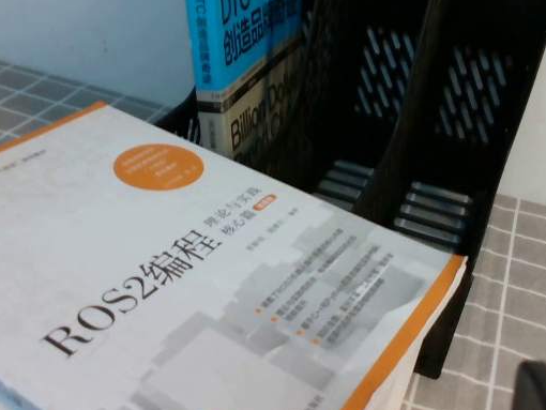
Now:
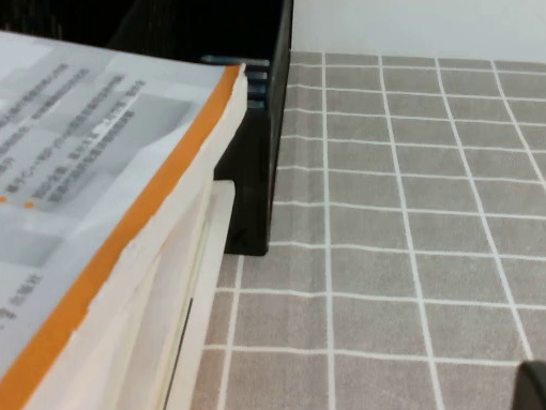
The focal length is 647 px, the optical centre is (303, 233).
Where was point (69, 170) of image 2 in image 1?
[340, 319]
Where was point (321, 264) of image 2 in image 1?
[483, 401]
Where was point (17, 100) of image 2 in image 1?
[309, 254]
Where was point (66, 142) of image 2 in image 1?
[339, 296]
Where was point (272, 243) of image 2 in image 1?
[444, 370]
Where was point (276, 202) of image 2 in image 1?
[455, 334]
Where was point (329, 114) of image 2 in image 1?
[513, 259]
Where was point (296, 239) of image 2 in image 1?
[465, 371]
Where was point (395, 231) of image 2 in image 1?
out of view
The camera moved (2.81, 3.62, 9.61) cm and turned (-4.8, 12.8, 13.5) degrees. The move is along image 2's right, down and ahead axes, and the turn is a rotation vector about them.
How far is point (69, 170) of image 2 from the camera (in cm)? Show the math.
Same point in image 1: (340, 319)
Lens distortion: small
Corrected for the turn = (340, 319) rotated by (4.8, -12.8, -13.5) degrees = (209, 271)
Shift in x = 209 - 69 = 140 px
Pixels from centre = 209 - 303 = -94 px
Depth = (focal length * move right - pixels from centre * move ahead) / shift = (647 * 2.81 - (-94) * 9.61) / 140 = (1818.07 - (-903.34)) / 140 = 2721.41 / 140 = 19.4 cm
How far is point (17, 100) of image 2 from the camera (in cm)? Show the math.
Same point in image 1: (309, 254)
Lens distortion: small
Corrected for the turn = (309, 254) rotated by (4.8, -12.8, -13.5) degrees = (162, 215)
Shift in x = 162 - 17 = 145 px
Pixels from centre = 162 - 303 = -141 px
Depth = (focal length * move right - pixels from centre * move ahead) / shift = (647 * 2.81 - (-141) * 9.61) / 145 = (1818.07 - (-1355.01)) / 145 = 3173.08 / 145 = 21.9 cm
